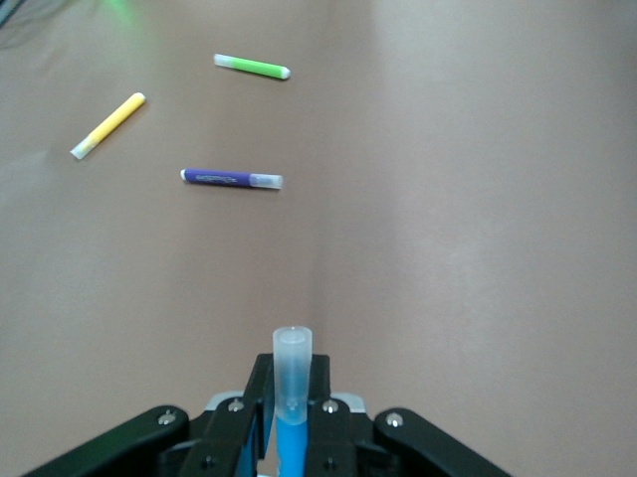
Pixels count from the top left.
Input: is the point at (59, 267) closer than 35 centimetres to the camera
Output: No.
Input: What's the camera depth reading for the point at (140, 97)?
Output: 57.3 centimetres.
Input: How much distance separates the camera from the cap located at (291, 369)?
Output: 14.1 centimetres.
